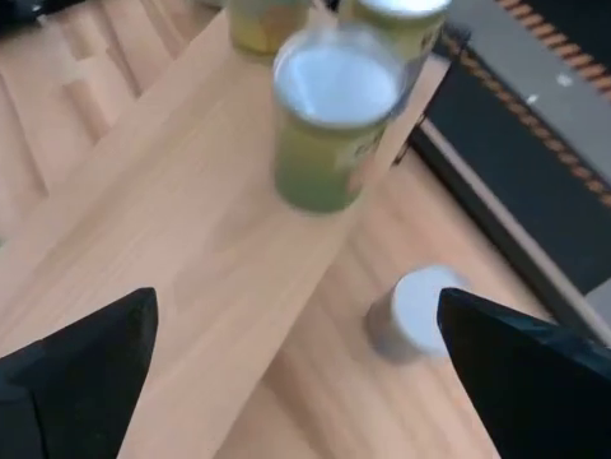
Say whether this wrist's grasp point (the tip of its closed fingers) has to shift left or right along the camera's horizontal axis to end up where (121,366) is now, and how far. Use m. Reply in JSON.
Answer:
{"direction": "left", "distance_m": 0.037}

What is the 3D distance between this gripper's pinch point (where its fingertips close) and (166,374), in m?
0.168

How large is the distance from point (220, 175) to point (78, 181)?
0.341 feet

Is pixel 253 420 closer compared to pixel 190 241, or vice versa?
pixel 190 241

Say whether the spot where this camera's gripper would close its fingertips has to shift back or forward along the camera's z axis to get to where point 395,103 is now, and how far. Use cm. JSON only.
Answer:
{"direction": "forward", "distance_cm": 10.5}

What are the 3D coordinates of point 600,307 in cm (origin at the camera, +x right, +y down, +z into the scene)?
(89.8, 24.1, 134.4)

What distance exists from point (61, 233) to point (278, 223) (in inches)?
5.88

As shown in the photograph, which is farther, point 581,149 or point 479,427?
point 581,149

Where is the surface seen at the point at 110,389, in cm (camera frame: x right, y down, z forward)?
(-3.8, 3.1, 7.6)

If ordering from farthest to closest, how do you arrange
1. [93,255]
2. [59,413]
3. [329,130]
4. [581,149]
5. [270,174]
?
[581,149] > [270,174] > [93,255] > [329,130] > [59,413]

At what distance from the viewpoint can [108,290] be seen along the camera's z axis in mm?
255

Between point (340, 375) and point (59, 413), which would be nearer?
point (59, 413)

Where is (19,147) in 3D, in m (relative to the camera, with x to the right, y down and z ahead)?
(-0.339, -0.098, 0.455)

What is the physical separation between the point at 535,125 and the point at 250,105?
1.563 meters

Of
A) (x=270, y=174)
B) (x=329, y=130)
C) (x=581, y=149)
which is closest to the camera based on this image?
(x=329, y=130)

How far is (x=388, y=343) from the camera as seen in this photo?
1.186 feet

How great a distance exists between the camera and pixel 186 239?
0.273 metres

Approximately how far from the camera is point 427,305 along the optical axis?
328 mm

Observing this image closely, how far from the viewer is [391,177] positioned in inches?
18.84

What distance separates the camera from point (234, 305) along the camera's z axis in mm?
259

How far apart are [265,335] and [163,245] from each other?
3.59 inches

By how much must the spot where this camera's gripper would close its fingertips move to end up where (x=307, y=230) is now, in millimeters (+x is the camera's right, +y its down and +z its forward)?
(1, -19, 175)

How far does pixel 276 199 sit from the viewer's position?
29.2cm

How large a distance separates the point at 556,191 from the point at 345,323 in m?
1.366

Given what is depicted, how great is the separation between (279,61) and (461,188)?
31.6 centimetres

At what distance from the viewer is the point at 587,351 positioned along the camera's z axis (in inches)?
2.94

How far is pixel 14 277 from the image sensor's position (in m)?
0.252
